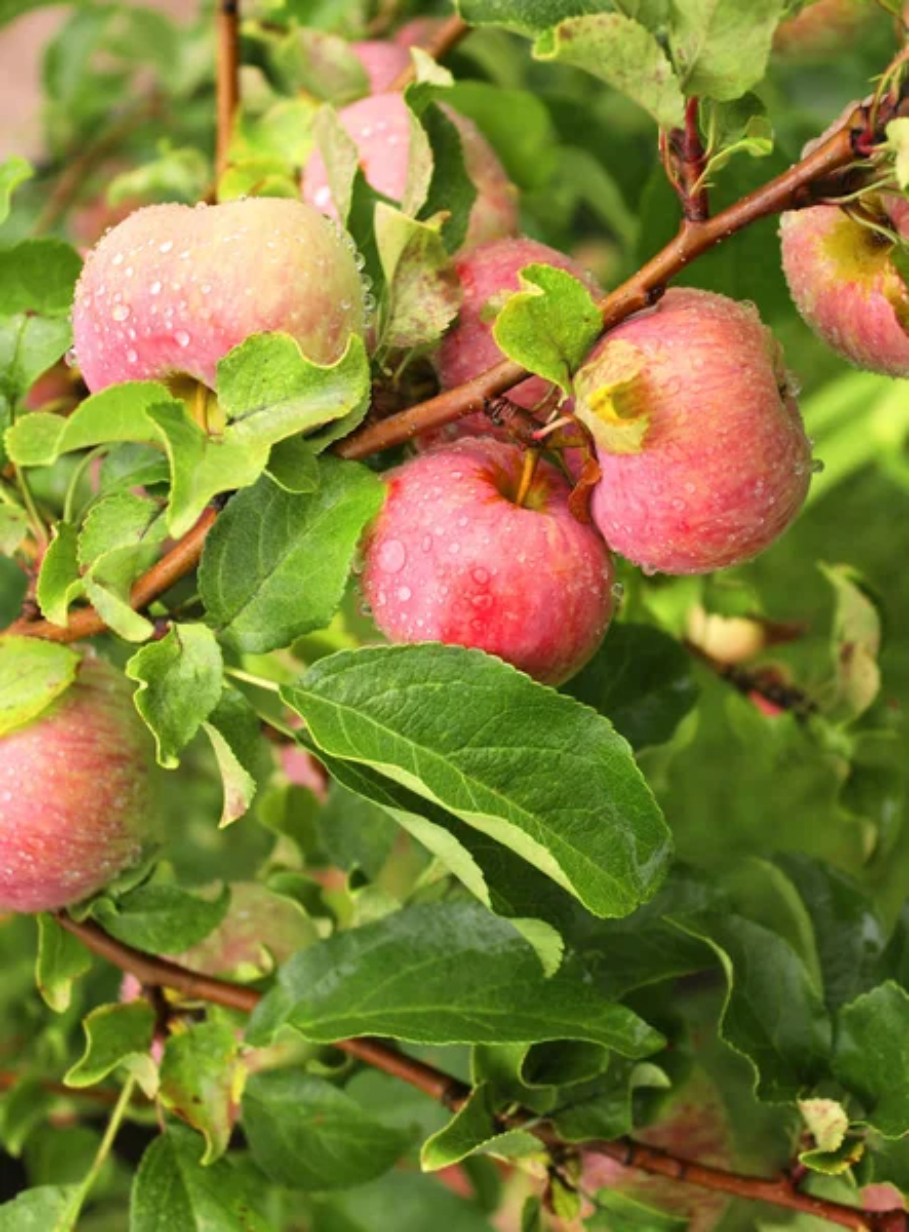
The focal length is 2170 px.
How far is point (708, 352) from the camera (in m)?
0.494
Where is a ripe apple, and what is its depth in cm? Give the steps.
Pixel: (212, 288)
Edges: (72, 315), (356, 263)
Size in the image = √((356 - 72)² + (315 - 263)²) = 289 px
True size ≈ 6.7 cm
Distance from the camera = focal length · true size / size in the image = 2170 · 6.7 / 289 = 50.3 cm
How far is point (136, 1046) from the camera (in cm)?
61.3
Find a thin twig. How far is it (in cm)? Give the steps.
Pixel: (639, 284)
Edges: (343, 456), (901, 107)
Size in the image = √((901 - 343)² + (456 - 107)²) = 658 px
True size ≈ 15.3 cm
Distance from the camera = focal length · true size / size in the image = 2170 · 15.3 / 658 = 50.5 cm
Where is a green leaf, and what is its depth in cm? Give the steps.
Pixel: (442, 988)
Edges: (282, 976), (659, 1037)
Size in the image = √((659 - 282)² + (1037 - 976)²) = 382 px
True size ≈ 10.3 cm
Distance from the camera = focal length · true size / size in the image = 2170 · 10.3 / 382 = 58.5 cm
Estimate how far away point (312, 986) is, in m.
0.600
